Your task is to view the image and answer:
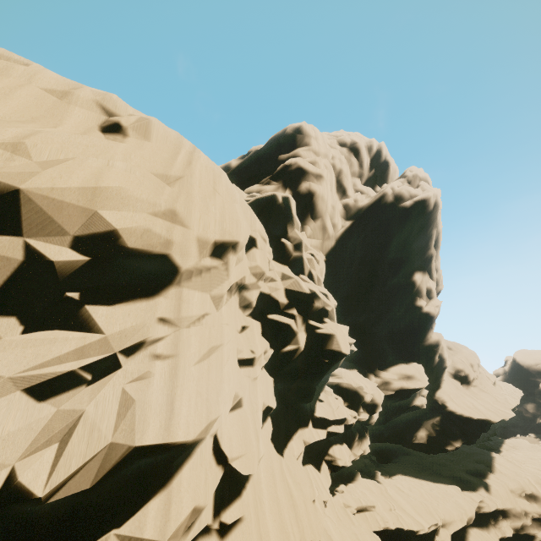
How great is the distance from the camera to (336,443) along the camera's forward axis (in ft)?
60.8

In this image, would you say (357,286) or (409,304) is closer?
(357,286)

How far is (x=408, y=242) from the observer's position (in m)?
29.8

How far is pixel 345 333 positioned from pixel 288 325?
3470 millimetres

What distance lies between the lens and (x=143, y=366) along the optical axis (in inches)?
213

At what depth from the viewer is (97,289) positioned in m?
5.16

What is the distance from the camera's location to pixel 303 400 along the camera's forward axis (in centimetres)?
1489

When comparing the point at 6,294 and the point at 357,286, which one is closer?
the point at 6,294

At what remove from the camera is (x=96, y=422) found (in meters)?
4.50

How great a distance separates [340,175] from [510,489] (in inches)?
1395

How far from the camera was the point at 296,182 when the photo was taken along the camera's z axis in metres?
23.2

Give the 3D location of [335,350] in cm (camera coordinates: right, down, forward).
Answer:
(319, 394, 1335)

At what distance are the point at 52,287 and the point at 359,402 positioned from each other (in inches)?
860

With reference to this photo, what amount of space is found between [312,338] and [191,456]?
8.79 metres

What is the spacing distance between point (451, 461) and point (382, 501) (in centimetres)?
1986

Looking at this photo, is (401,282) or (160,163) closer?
(160,163)

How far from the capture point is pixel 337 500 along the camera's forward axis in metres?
18.5

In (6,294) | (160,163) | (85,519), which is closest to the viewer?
(6,294)

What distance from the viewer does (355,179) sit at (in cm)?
3027

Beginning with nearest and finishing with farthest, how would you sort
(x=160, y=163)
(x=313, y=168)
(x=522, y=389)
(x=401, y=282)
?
1. (x=160, y=163)
2. (x=313, y=168)
3. (x=401, y=282)
4. (x=522, y=389)

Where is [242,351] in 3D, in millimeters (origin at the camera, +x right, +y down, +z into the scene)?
(-1075, 3064, 10266)

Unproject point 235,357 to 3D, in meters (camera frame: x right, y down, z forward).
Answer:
(-1.25, 3.12, 9.66)

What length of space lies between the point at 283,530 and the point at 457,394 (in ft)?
106
